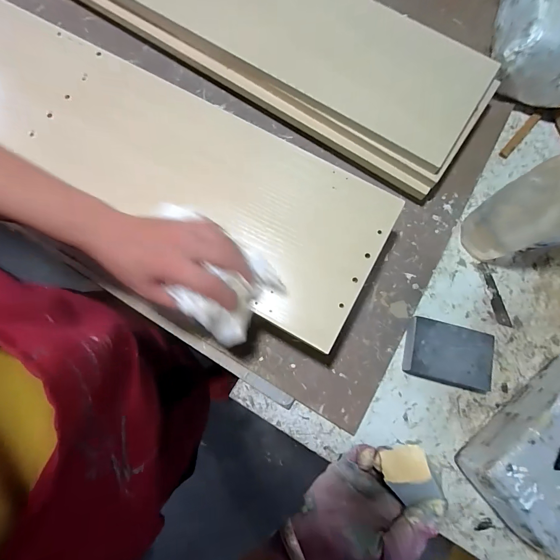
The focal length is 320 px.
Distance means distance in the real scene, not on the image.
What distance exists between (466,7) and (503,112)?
0.22 metres

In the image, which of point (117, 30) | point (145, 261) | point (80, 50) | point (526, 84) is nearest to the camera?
point (145, 261)

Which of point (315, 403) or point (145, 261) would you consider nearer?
point (145, 261)

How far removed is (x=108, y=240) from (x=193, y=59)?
14.29 inches

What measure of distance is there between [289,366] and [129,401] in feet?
0.64

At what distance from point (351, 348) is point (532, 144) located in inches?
17.65

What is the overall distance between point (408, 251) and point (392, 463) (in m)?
0.28

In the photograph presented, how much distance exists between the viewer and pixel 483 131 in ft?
1.62

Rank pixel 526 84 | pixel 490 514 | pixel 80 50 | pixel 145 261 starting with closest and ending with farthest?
pixel 145 261 → pixel 490 514 → pixel 80 50 → pixel 526 84

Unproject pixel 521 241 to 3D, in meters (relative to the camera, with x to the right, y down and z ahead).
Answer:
(0.293, -0.046, 0.386)

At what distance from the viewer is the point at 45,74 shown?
408 millimetres

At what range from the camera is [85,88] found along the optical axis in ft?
1.30

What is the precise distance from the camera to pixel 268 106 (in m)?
0.46

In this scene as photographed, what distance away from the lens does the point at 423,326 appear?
1.315 feet

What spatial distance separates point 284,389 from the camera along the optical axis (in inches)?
15.13

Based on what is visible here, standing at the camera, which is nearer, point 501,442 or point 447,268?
point 501,442

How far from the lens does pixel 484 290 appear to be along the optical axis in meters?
0.44

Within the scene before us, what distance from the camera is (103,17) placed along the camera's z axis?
1.696 feet

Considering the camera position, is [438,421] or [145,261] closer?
[145,261]

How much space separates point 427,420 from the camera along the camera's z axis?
0.39 metres

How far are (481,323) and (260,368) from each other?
30.3 centimetres

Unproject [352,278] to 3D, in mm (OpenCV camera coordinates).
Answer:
(79, -2, 343)

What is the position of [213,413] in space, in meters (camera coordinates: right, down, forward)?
(-0.252, 0.505, 1.204)
